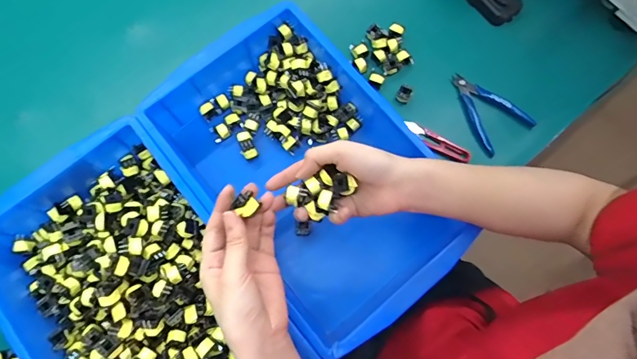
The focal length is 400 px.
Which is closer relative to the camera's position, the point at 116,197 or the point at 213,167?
the point at 116,197

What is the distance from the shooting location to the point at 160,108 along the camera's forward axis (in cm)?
47.6

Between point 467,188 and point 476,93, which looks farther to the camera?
point 476,93

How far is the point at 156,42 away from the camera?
3.492 feet

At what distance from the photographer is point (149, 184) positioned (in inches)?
19.60

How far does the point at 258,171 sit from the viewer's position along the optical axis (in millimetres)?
529

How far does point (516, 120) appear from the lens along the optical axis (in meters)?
0.541

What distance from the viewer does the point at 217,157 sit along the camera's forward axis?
52.5 centimetres

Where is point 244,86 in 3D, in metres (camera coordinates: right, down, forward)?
(-0.099, -0.124, 0.537)

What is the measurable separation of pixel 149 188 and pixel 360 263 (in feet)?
0.901

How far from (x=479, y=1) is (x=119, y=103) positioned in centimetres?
94.4

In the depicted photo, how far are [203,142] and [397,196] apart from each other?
275 mm

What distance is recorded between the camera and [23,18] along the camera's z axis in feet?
3.160

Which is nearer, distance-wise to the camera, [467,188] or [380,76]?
[467,188]

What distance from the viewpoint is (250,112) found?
0.529 meters

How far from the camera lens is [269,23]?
0.498 m

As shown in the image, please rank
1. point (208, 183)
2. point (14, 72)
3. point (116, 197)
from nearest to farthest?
point (116, 197)
point (208, 183)
point (14, 72)

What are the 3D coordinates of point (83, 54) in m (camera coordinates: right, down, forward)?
(-0.608, -0.323, 1.043)

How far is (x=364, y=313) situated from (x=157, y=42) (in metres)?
0.916

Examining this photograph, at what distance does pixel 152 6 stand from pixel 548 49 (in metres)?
0.905

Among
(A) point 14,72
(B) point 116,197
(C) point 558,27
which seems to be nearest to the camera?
(B) point 116,197

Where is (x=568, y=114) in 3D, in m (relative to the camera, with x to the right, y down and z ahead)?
(0.475, -0.124, 0.766)

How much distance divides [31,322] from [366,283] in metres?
0.376
